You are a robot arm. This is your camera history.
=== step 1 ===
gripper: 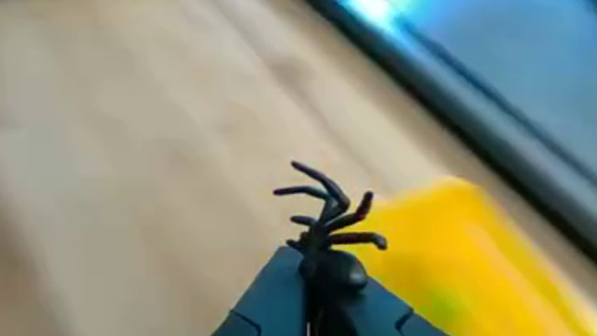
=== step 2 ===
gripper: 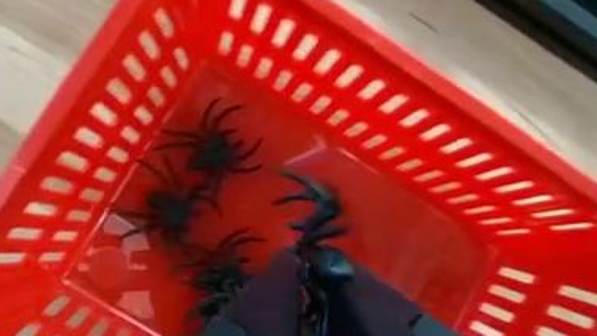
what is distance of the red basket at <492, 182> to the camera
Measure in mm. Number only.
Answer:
154
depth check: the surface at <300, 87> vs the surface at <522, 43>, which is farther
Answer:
surface at <522, 43>
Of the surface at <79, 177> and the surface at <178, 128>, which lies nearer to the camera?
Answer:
surface at <79, 177>
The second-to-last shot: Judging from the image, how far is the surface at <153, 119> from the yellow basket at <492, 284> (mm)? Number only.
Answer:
257
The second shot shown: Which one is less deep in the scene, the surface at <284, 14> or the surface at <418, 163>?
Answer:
surface at <284, 14>
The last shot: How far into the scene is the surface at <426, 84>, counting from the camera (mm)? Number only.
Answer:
129
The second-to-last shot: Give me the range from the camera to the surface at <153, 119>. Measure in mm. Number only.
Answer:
380
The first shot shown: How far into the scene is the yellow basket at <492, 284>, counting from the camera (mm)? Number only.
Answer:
309
